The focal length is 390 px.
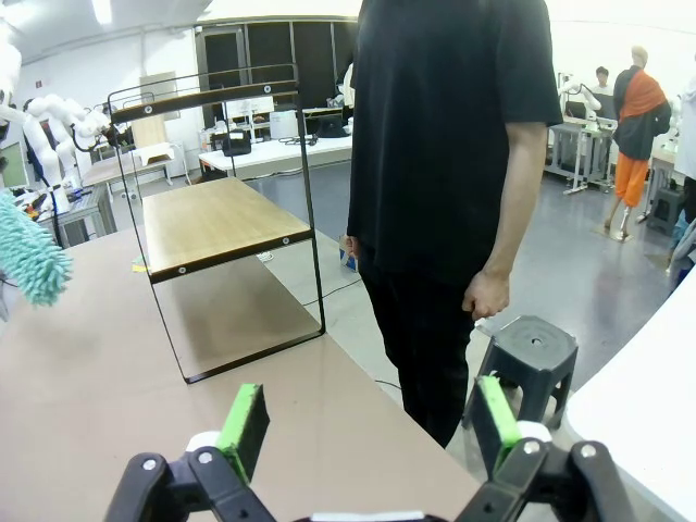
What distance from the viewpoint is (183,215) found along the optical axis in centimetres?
57.3

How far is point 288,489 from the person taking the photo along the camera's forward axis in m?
0.33

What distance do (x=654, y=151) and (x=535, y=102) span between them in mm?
3489

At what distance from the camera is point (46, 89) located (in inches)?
160.57

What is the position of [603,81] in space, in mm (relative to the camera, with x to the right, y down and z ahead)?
(3265, -2447, 3831)

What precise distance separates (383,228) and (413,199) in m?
0.09

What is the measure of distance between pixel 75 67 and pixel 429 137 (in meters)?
6.25

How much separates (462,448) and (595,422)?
0.93 meters

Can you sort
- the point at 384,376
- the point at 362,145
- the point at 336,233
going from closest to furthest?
the point at 362,145
the point at 384,376
the point at 336,233

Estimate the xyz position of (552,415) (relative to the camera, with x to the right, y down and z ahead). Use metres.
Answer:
(0.775, 0.547, 1.275)

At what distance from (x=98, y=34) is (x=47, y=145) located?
4245mm

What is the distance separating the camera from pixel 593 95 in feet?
12.20

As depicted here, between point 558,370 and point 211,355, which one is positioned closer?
point 211,355

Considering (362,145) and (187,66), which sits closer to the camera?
(362,145)

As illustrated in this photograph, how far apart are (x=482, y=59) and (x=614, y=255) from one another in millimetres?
2685

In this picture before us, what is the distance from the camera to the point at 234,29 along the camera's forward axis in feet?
18.01

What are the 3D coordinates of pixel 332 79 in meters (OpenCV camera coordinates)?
(-0.313, -3.668, 6.868)

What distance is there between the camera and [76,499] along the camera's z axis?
0.30 meters

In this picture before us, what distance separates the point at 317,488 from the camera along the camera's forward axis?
33.4 cm

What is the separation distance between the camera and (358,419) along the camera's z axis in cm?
41.4

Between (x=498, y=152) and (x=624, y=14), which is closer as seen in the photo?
(x=498, y=152)

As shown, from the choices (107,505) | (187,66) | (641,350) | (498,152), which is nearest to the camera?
(107,505)

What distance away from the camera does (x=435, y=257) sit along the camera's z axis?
68.2 centimetres
